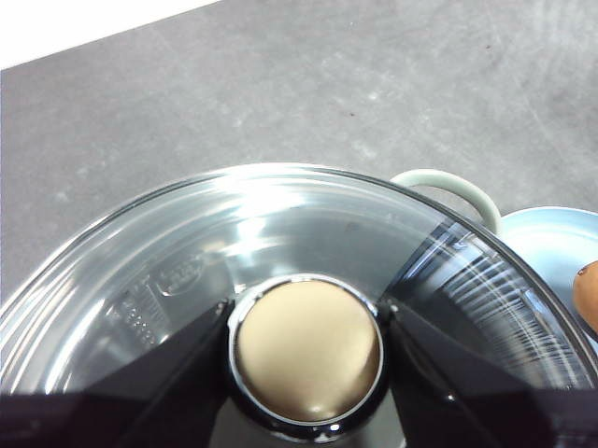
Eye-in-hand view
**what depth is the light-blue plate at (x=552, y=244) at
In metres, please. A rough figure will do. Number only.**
0.36

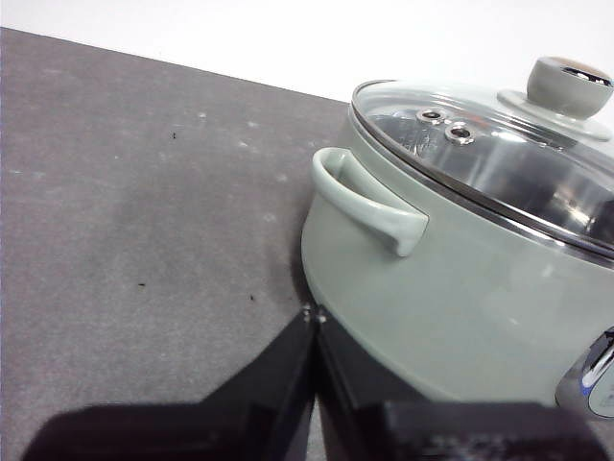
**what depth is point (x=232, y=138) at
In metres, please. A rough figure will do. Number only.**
0.52

